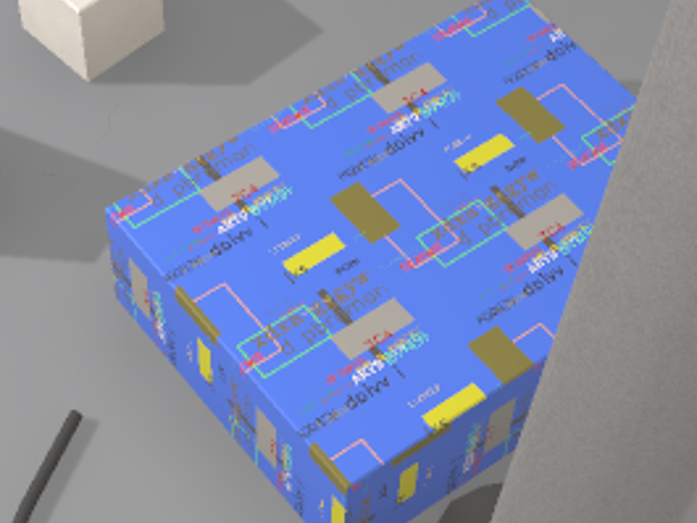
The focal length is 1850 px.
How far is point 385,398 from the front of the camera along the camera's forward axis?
2.202 feet

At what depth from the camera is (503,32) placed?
779mm

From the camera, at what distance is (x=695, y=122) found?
13.40 inches

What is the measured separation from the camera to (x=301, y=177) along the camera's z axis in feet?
2.396

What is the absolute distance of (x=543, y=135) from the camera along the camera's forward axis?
2.451ft

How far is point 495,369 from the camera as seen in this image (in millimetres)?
680

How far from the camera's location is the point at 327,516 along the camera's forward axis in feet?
2.238

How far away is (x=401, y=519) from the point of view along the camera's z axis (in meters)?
0.703

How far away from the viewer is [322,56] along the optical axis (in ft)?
2.792

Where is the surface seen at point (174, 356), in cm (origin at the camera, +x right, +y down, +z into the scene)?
(-6.9, 3.8, 74.0)
